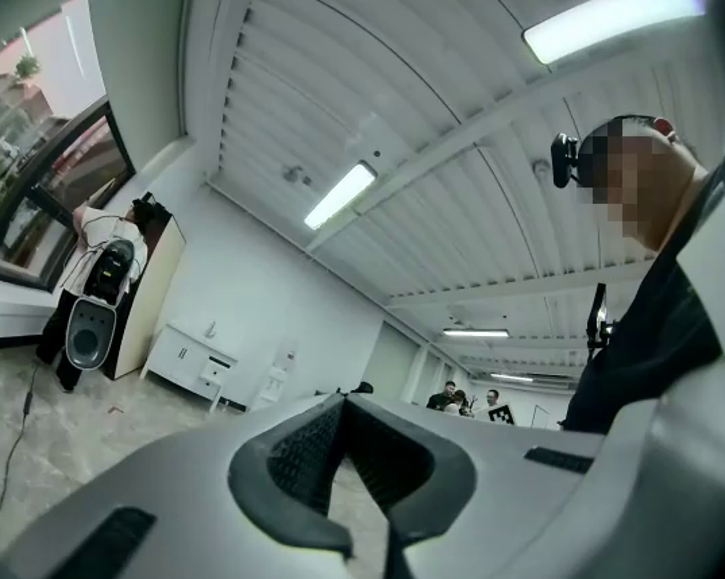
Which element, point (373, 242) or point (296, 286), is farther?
point (296, 286)

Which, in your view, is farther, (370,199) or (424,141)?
(370,199)

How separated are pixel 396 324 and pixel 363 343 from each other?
1.043 m

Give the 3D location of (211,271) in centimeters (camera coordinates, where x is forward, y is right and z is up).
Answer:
(259.3, -225.3, 28.3)

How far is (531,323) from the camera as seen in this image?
302.7 centimetres

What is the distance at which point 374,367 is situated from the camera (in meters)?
4.316

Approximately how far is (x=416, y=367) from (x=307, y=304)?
3285 mm

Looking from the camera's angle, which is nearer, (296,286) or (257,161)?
(257,161)

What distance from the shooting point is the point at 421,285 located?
3.451 metres

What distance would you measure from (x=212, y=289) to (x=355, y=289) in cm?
261.0

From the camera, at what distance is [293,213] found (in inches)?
117.70

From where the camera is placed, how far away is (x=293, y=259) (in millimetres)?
3444

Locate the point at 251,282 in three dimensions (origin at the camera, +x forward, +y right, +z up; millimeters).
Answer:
(2952, -1741, 117)

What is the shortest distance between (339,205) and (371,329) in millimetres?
2907

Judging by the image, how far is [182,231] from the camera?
237.2cm

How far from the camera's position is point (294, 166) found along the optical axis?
1798 mm

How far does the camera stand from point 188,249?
2.407 m

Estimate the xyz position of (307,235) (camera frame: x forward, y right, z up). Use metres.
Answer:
(3.407, -0.950, 0.947)

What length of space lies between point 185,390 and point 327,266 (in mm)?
3000

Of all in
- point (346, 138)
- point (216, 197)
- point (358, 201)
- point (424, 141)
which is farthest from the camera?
point (216, 197)

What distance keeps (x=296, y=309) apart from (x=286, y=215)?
158.6cm

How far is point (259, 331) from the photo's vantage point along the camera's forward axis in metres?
2.921

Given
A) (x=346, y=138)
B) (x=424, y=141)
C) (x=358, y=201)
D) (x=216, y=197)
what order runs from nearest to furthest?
(x=424, y=141) → (x=346, y=138) → (x=358, y=201) → (x=216, y=197)
